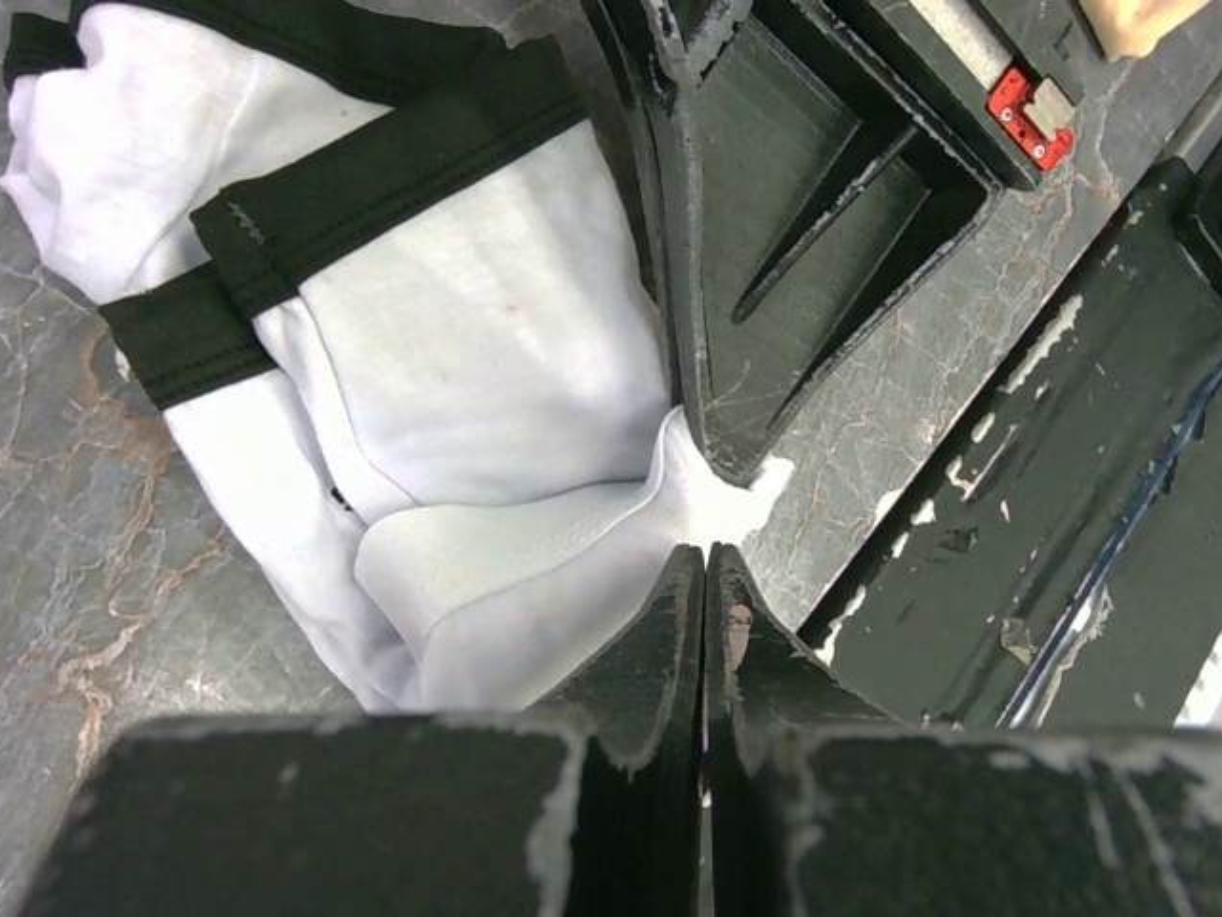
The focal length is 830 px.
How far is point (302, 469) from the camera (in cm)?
16.0
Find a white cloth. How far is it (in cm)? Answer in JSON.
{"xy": [184, 113], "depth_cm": 15.4}
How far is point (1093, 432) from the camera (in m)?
0.259
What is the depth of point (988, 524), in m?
0.240
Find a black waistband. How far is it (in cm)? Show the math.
Position in the image: (189, 344)
Edge pixels: (164, 283), (209, 393)
Size in the image = sqrt((209 - 164)^2 + (393 - 283)^2) = 119 px
Physical size ≈ 2.1 cm
Depth = focal length * physical size / size in the image = 830 * 2.1 / 119 = 14.6 cm
